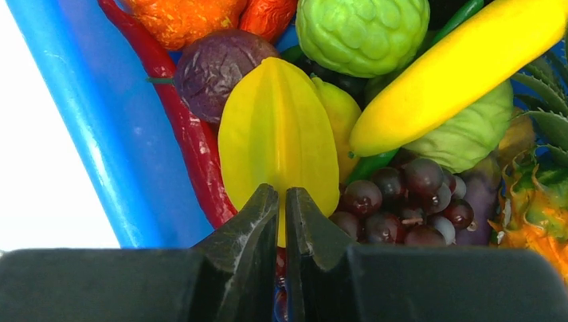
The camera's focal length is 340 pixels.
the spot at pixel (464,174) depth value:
23.7 cm
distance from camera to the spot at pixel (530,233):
18.7 cm
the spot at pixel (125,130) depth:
15.8 cm
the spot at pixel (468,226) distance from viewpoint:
22.4 cm
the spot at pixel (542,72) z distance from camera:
18.8 cm
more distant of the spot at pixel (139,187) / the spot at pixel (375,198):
the spot at pixel (375,198)
